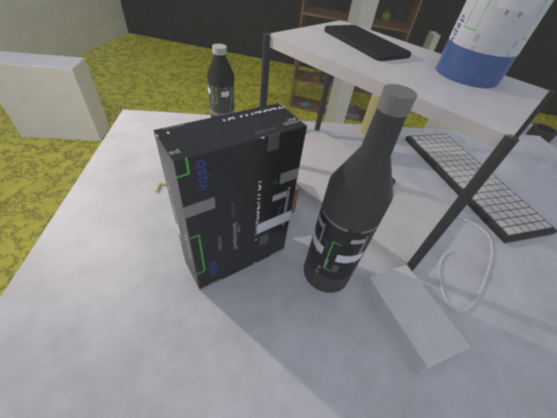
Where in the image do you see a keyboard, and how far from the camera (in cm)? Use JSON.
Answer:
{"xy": [491, 196], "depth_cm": 62.3}

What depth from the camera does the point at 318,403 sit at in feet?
1.124

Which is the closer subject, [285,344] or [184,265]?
[285,344]

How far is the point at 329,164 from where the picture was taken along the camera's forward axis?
0.647 metres

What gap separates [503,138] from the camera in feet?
0.990

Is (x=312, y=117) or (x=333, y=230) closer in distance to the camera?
(x=333, y=230)

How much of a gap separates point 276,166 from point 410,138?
0.571 m

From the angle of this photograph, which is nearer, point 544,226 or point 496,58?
point 496,58

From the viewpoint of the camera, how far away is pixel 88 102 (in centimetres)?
173.6

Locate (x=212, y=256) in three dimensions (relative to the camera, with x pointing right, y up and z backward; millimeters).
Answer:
(-89, -63, -385)

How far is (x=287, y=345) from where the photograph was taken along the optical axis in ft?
1.264

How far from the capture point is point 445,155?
2.370 ft

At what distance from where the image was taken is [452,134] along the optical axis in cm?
83.3

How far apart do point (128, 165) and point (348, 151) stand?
0.493 metres

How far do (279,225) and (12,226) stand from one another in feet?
5.195

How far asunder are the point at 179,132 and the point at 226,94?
0.419m

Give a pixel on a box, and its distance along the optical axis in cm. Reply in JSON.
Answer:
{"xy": [232, 187], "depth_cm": 31.9}

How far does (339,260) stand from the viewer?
0.380 metres

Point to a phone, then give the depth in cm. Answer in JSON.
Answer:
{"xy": [367, 42], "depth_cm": 45.4}

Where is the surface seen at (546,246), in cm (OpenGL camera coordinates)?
(52.3, -7.4, -55.9)
